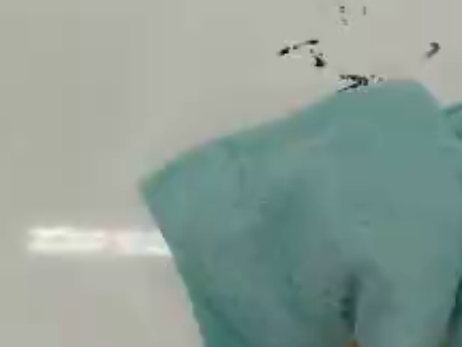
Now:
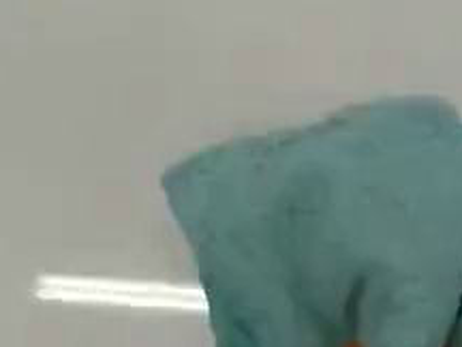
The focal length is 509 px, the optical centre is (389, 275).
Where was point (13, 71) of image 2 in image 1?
out of view
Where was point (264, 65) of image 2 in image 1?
out of view
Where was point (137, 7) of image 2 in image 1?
out of view
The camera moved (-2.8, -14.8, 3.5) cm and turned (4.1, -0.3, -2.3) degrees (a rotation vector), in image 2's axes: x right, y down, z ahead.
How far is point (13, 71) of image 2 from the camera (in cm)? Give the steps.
Same point in image 1: out of view, so can't triangulate
Depth by eye ≈ 23.9 cm
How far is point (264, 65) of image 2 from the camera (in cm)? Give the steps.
Same point in image 1: out of view, so can't triangulate
Depth by eye ≈ 23.7 cm
